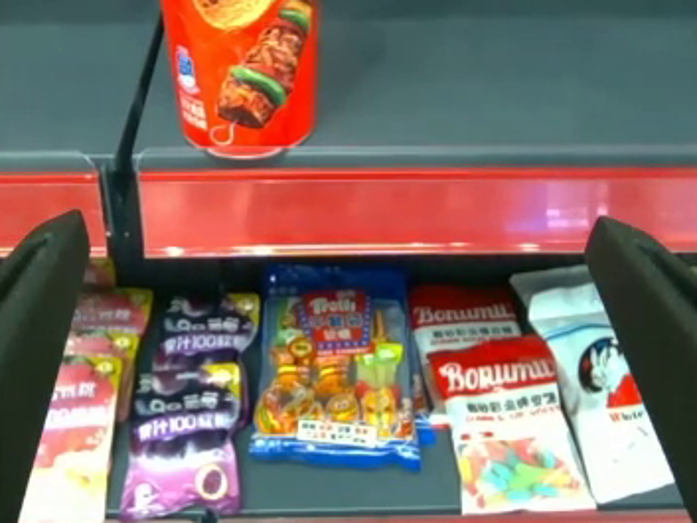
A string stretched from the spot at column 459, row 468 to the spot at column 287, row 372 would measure 187 millimetres.
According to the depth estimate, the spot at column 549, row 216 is 303 millimetres from the camera.
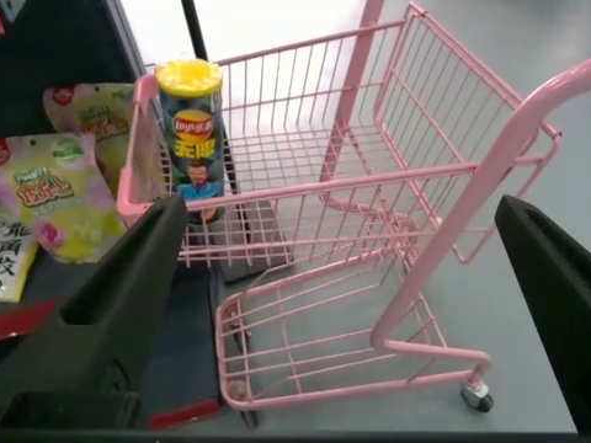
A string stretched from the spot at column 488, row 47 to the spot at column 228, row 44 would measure 1438 millimetres.
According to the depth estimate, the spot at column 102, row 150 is 675 millimetres from the camera.
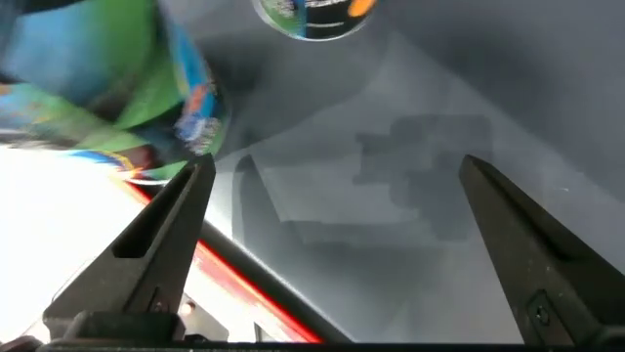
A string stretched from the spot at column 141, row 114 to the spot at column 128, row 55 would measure 20 millimetres.
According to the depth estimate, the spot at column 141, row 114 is 88 millimetres from the camera.
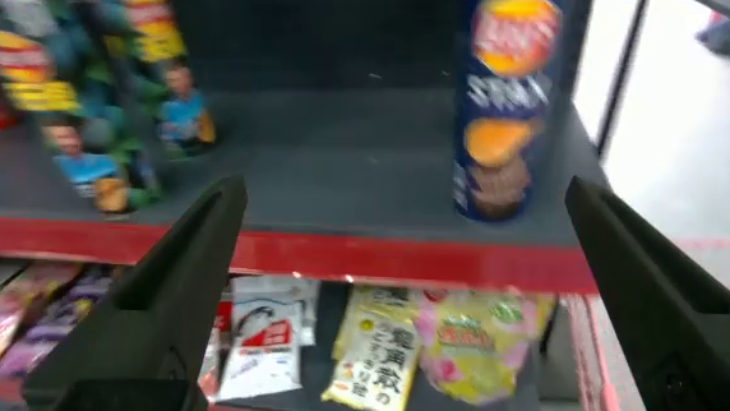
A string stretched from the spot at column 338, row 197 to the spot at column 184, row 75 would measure 201 millimetres.
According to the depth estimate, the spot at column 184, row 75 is 424 millimetres from the camera.
